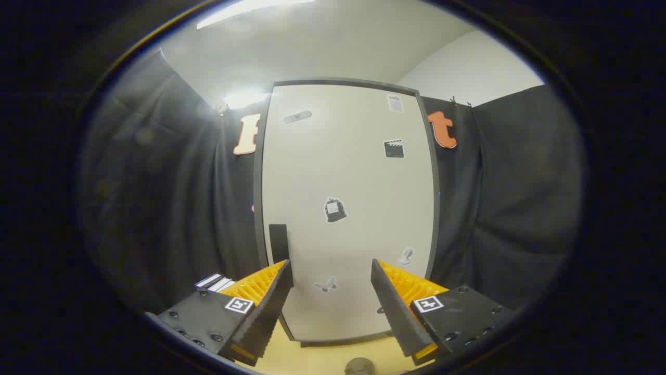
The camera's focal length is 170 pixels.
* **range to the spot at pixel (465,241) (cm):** 72.1
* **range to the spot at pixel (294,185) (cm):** 25.7
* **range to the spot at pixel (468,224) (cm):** 71.6
